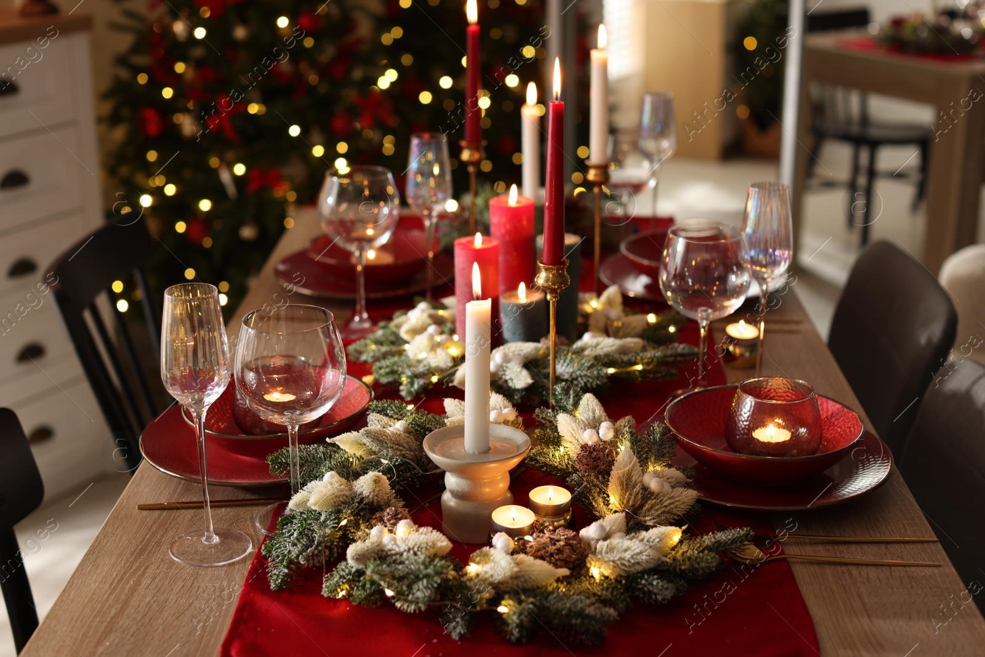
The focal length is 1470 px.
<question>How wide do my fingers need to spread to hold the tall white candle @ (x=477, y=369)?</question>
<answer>~0.02 meters.</answer>
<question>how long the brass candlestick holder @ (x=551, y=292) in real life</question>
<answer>~0.15 meters.</answer>
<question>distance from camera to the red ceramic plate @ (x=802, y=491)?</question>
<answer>~1.48 meters.</answer>
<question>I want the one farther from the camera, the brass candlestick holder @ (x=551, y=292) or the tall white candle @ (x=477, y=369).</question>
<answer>The brass candlestick holder.</answer>
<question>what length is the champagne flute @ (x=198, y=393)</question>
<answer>~0.27 meters.</answer>
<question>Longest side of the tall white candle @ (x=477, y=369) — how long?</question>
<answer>~0.18 meters.</answer>
